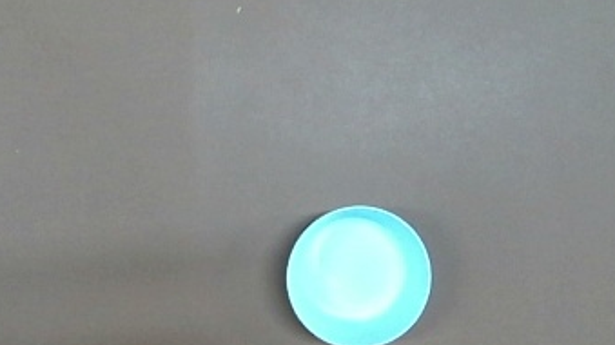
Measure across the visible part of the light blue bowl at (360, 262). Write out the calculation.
Physical size: about 12.1 cm
Opposite edges: (287, 276), (430, 276)
Apparent size = 430 - 287 = 143 px
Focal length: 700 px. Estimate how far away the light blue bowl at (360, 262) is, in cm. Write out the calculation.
Distance = focal length * physical size / apparent size = 700 * 12.1 / 143 = 59.2 cm
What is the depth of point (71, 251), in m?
0.62
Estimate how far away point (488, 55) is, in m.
0.60
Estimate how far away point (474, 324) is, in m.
0.62
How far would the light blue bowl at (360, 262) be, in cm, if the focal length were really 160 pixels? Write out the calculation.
Distance = focal length * physical size / apparent size = 160 * 12.1 / 143 = 13.5 cm
